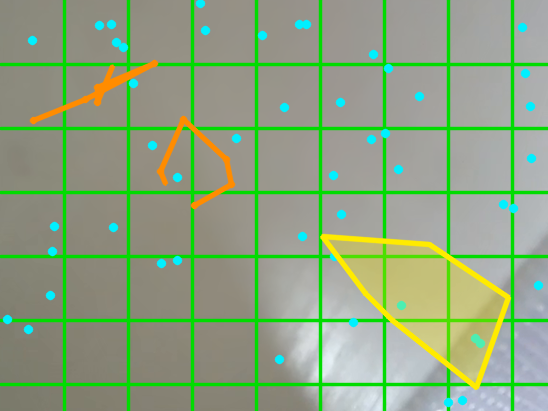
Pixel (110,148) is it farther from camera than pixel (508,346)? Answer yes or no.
No

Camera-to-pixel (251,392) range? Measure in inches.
2.6 in

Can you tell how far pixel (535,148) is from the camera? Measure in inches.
2.5 in

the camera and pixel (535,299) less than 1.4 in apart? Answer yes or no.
No

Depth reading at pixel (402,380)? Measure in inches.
2.9 in

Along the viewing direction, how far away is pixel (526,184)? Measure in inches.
2.6 in

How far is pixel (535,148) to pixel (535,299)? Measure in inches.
1.0 in

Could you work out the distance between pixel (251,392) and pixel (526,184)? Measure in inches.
1.9 in

